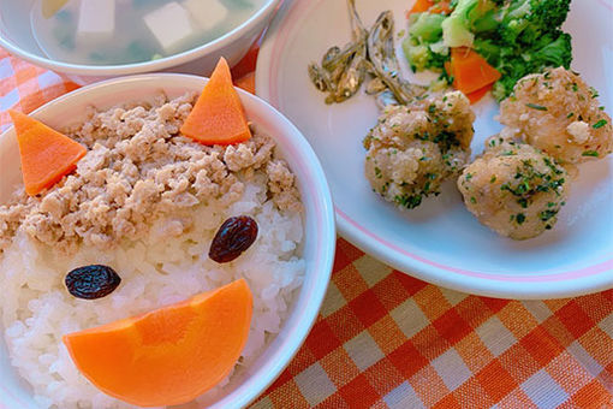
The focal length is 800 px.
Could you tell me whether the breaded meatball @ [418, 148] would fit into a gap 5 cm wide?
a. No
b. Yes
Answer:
b
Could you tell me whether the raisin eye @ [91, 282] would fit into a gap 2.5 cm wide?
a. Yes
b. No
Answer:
a
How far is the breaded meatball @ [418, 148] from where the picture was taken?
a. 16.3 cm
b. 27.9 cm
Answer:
b
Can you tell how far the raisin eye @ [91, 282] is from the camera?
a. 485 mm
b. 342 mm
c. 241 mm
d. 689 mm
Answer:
c
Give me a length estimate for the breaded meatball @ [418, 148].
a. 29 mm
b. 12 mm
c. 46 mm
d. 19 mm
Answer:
c
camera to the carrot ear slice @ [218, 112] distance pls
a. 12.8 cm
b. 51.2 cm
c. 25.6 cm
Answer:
c
